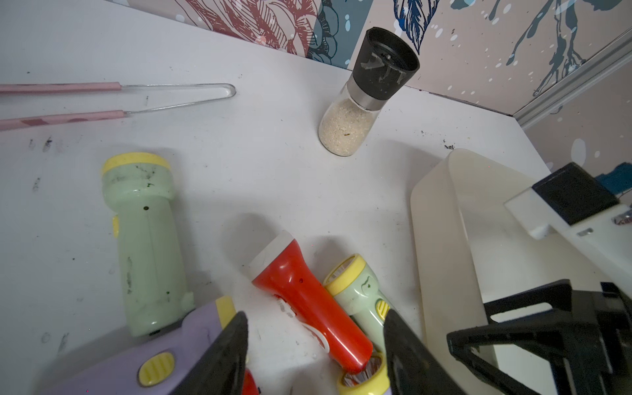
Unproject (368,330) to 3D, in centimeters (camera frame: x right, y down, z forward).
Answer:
(4.6, 11.0, 19.0)

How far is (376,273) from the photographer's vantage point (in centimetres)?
24.7

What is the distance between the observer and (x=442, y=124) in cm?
44.8

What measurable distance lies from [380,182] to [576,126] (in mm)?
622

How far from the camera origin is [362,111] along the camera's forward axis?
0.822 ft

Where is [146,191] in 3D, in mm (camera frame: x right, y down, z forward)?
(-124, -1, 163)

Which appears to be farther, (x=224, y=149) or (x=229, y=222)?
(x=224, y=149)

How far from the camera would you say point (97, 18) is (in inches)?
10.45

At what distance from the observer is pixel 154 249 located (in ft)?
0.502

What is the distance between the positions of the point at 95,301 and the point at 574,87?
37.13 inches

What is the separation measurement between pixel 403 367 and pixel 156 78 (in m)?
0.332

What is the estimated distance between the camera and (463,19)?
415 mm

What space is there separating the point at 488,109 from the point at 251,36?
2.100ft

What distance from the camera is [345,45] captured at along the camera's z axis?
417mm

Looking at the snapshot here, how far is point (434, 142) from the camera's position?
41.0 cm

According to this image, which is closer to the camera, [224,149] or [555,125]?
[224,149]

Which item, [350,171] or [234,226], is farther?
[350,171]

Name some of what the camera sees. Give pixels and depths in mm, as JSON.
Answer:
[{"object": "red flashlight", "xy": [308, 294], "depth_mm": 176}]
